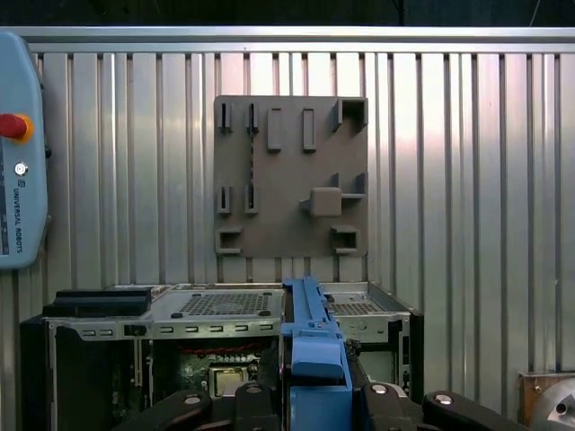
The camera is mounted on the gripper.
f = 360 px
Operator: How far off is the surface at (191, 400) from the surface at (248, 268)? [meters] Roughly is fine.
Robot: 0.39 meters
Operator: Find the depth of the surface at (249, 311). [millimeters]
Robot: 340 millimeters
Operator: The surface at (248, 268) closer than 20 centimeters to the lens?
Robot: Nope
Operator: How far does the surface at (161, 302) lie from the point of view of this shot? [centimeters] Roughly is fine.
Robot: 38 centimeters
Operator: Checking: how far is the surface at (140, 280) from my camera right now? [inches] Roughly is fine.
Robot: 19 inches
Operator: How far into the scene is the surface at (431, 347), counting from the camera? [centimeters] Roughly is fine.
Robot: 50 centimeters
